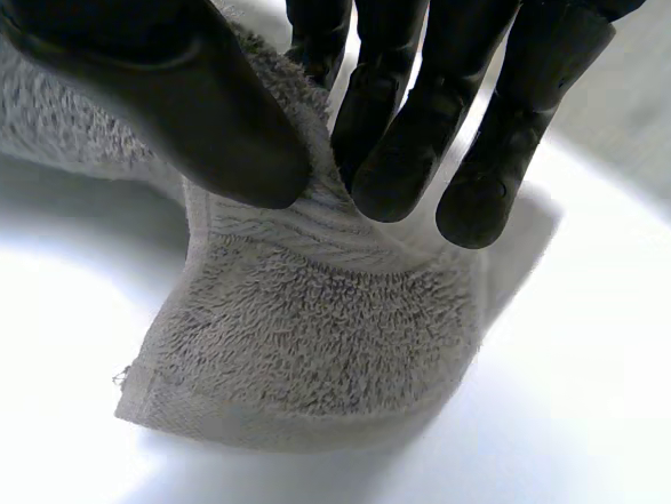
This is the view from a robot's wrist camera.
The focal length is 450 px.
Is pixel (652, 108) at less than 90 cm from the camera?
Yes.
Find the depth of pixel (615, 165). A rough figure will do. Tell me briefly.
The distance between the lens and pixel (615, 165) is 54 cm.
How far is pixel (286, 501) from where the picture was taken? A rough figure will do. Tell me briefly.
From the lens, pixel (286, 501) is about 17 cm away.
What's the depth of pixel (633, 63) in this frame? A rough figure will do. Tell me briefly.
From the viewpoint of this photo, pixel (633, 63) is 50 cm away.
From this vantage point, how far off is pixel (373, 494)? A rough figure will do. Tell me briefly.
The range from the camera to pixel (373, 494) is 19 cm.
Estimate depth: pixel (608, 143). A rough figure will do. Tell me briefly.
Pixel (608, 143) has a depth from the camera of 54 cm.
What is the distance between the camera and pixel (636, 26)? A rough figure will do. Tell me briefly.
The camera sees pixel (636, 26) at a depth of 49 cm.
